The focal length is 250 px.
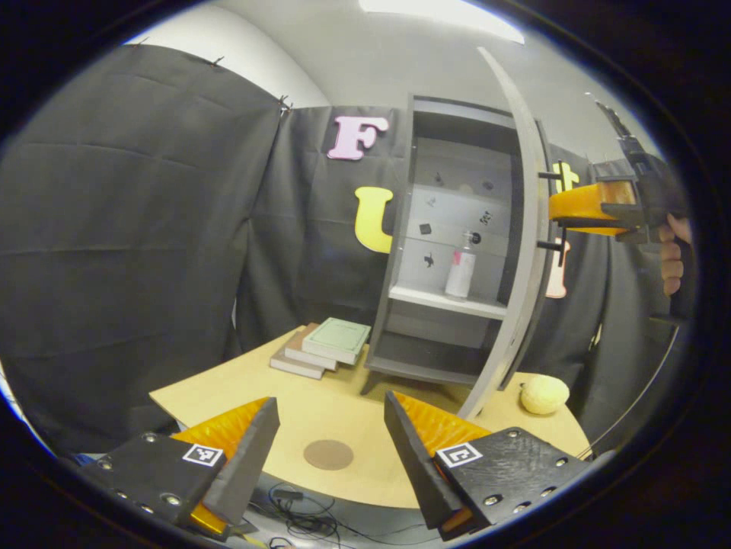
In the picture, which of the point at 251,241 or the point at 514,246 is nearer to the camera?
the point at 514,246

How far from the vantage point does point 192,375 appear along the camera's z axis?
86.1 centimetres

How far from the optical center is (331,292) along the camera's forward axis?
1.125 m

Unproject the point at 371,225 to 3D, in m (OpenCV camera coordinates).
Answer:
(0.033, -0.252, 1.083)

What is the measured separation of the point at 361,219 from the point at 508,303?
0.737 metres

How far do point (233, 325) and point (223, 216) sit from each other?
660 millimetres

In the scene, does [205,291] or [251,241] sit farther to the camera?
[251,241]

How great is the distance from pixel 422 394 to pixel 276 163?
1389 millimetres

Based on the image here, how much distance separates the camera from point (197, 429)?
77 mm

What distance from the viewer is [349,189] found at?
1.109 m

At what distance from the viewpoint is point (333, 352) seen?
27.81 inches

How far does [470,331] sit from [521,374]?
423mm

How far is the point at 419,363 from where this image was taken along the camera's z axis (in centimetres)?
64.8

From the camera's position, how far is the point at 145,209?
60.7cm

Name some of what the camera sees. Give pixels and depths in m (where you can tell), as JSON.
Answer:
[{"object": "open cabinet", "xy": [432, 191], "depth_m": 0.847}, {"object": "swung door", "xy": [535, 252]}, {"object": "bottle", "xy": [459, 271], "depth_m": 0.627}, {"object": "round coaster", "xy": [328, 454], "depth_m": 0.379}, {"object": "desk", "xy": [241, 389], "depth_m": 0.539}]

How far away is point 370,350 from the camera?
23.90 inches

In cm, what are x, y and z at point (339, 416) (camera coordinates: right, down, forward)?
(-5.4, 41.5, 52.7)
